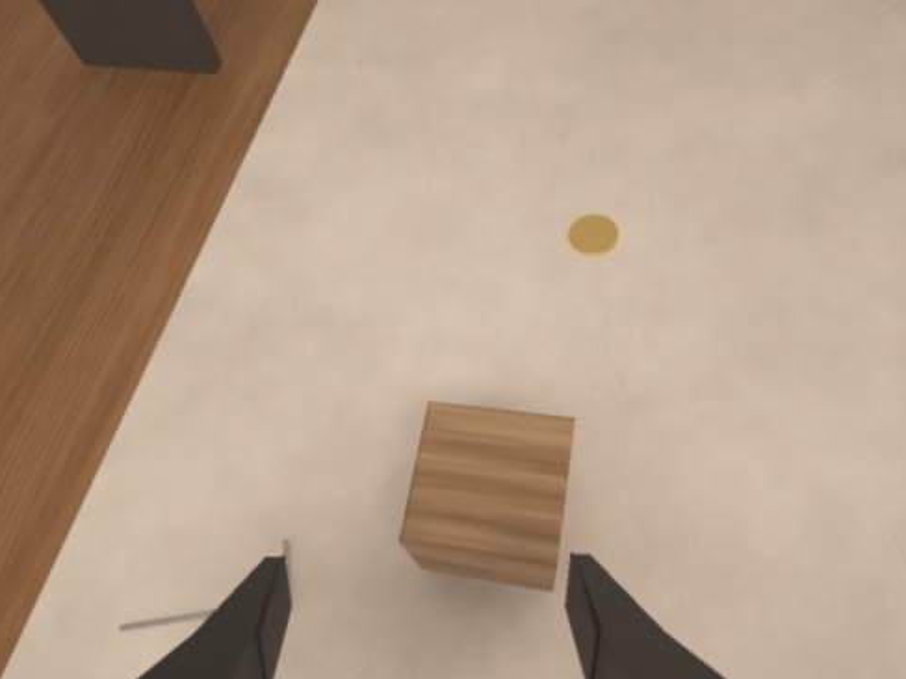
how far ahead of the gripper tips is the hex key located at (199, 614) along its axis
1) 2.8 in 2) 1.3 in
1
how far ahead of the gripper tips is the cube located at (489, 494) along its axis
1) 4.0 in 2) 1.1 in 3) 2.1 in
3
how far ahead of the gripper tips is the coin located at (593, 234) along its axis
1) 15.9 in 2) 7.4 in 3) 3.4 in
2
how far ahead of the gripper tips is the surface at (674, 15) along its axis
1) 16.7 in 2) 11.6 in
2
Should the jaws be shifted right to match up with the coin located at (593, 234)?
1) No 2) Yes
2
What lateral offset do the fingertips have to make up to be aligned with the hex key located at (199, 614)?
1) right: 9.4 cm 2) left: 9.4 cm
2
